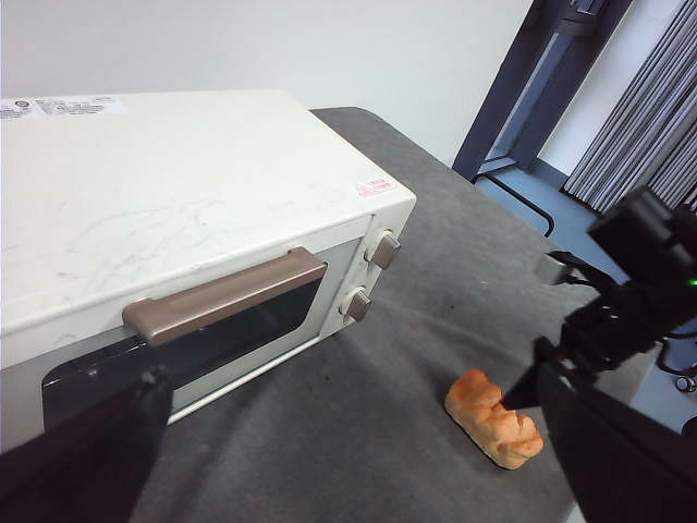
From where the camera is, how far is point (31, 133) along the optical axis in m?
0.332

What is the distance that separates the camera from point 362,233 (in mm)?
426

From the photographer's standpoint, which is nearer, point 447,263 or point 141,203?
point 141,203

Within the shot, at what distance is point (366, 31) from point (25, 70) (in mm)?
633

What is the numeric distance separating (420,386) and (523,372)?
16.5 centimetres

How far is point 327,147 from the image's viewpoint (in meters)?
0.467

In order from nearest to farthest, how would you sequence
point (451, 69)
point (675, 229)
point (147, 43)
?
1. point (675, 229)
2. point (147, 43)
3. point (451, 69)

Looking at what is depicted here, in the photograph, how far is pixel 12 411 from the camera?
265mm

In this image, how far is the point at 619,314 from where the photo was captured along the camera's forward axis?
412 mm

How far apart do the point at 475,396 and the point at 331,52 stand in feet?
2.431

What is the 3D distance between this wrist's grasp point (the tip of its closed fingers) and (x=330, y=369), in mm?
420

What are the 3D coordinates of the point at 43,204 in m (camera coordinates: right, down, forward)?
(-0.182, -0.033, 0.288)

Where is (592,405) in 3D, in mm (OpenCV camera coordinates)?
(45, 27, 95)

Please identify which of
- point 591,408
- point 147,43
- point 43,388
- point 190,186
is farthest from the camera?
point 147,43

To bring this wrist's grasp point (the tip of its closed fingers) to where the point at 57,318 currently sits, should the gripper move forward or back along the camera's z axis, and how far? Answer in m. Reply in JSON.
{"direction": "forward", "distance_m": 0.121}

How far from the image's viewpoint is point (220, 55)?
797mm

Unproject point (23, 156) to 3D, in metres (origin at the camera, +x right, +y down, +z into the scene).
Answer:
(-0.210, -0.067, 0.313)

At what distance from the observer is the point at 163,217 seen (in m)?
0.315

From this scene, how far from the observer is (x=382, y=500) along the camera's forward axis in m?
0.442

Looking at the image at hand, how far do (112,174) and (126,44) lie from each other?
446 millimetres

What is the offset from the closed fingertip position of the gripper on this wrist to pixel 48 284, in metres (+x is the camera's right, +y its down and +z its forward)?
(-0.155, -0.018, 0.126)

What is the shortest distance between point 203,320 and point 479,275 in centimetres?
57.2

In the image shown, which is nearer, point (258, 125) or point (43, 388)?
point (43, 388)

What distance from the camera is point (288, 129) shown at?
1.536 ft

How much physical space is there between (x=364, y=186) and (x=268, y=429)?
0.238 meters

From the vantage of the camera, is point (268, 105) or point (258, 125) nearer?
point (258, 125)

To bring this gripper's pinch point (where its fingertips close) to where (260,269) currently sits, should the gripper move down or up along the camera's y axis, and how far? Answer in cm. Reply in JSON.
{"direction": "up", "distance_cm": 2.5}
